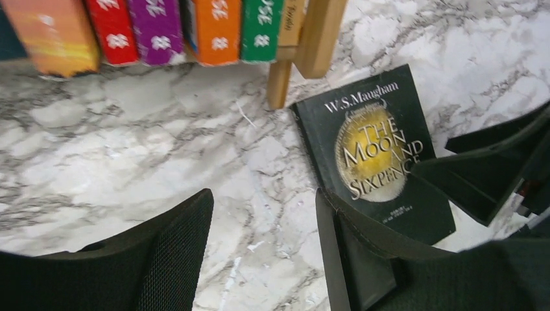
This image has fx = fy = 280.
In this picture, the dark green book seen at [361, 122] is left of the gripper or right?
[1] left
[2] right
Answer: 2
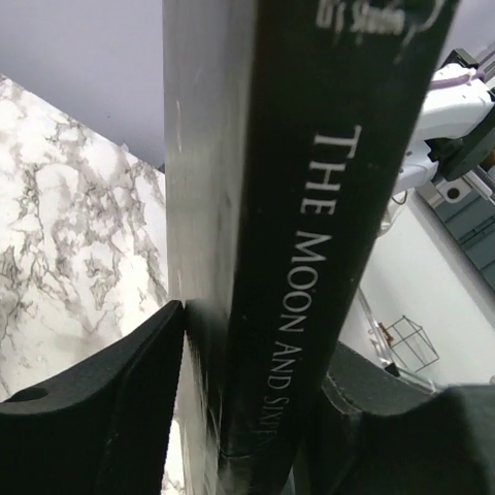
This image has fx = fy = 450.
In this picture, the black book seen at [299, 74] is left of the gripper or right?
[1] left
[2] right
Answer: 2
